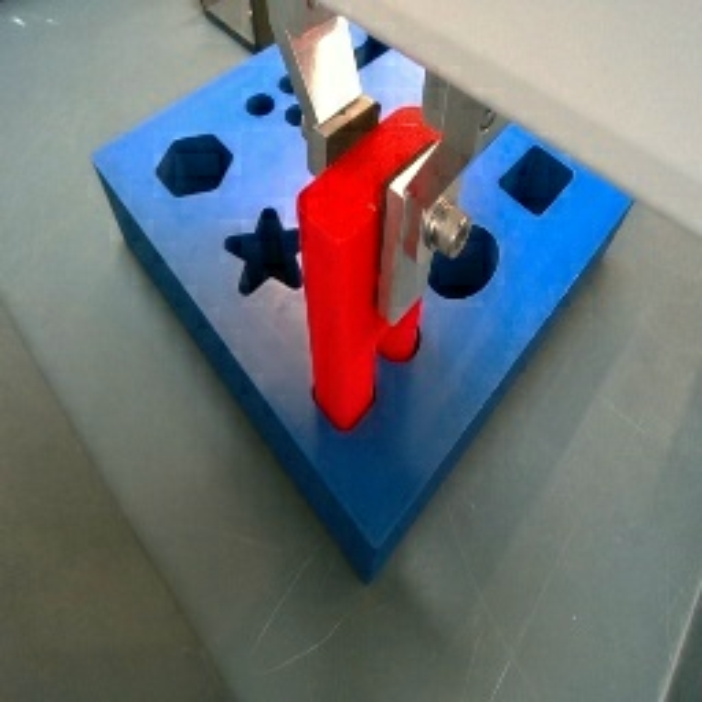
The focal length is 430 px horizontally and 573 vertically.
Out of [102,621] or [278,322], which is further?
[278,322]

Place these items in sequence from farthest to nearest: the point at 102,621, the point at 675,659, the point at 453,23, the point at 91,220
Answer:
1. the point at 91,220
2. the point at 675,659
3. the point at 102,621
4. the point at 453,23

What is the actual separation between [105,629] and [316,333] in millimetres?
115

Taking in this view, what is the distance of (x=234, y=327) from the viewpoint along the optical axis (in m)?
0.195

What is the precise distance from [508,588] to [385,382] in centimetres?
9.4

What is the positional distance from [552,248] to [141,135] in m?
0.237

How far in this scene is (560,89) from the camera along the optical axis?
63 millimetres

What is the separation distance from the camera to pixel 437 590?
0.643 ft

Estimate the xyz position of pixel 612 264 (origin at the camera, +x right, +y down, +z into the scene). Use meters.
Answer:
(0.182, -0.045, 0.287)

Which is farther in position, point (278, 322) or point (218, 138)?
point (218, 138)

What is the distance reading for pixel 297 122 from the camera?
0.896 feet

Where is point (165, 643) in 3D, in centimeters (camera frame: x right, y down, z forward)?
(-7.0, 8.6, 16.8)

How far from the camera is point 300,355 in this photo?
0.621ft

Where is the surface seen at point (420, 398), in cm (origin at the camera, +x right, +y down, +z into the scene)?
(3.3, 1.4, 18.2)

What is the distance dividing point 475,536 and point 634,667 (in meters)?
0.076

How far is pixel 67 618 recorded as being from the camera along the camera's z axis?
0.500ft

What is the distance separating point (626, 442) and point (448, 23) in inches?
8.82

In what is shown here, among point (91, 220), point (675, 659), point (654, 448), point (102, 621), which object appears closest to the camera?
point (102, 621)

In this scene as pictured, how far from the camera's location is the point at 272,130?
0.842 feet

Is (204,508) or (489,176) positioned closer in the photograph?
(204,508)

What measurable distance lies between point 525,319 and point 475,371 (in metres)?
0.036

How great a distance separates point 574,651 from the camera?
187 mm

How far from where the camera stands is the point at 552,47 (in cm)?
6.2
